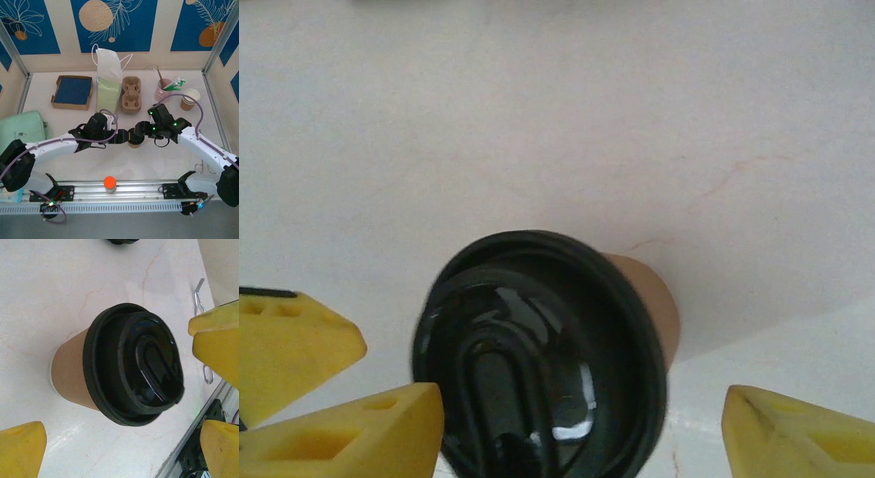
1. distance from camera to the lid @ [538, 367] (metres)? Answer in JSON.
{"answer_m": 0.111}
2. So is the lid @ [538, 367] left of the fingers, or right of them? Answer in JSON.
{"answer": "left"}
